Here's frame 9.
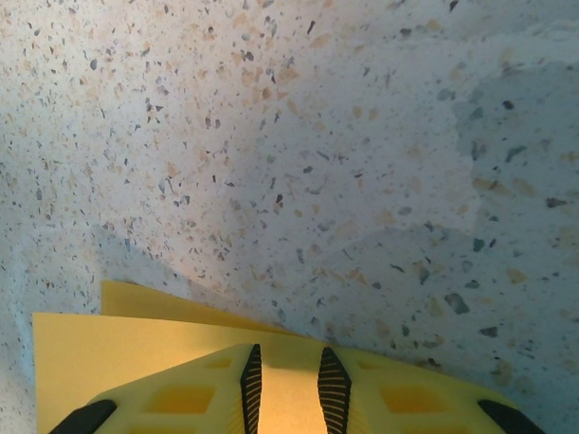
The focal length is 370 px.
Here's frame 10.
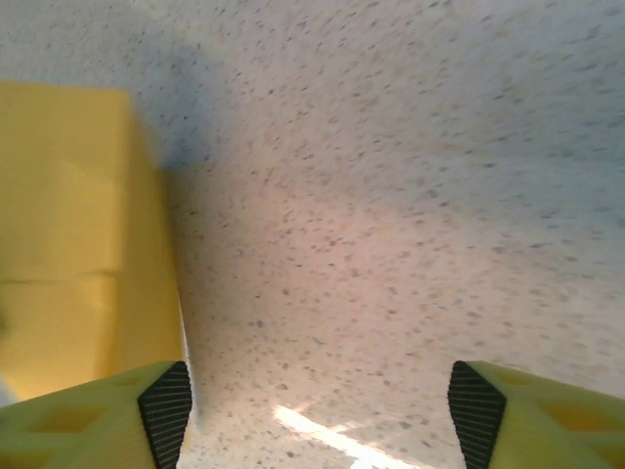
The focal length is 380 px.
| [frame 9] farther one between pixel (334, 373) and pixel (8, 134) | pixel (8, 134) |
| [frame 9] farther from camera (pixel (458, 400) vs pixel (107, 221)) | pixel (107, 221) |
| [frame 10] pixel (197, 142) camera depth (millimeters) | 267 |
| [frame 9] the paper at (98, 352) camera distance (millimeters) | 144 |
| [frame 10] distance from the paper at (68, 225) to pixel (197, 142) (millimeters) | 114 |
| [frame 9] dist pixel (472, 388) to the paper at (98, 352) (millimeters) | 136 |
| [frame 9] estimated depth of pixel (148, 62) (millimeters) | 103 |
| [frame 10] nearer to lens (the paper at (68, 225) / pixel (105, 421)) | pixel (105, 421) |
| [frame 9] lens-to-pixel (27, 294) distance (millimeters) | 169 |
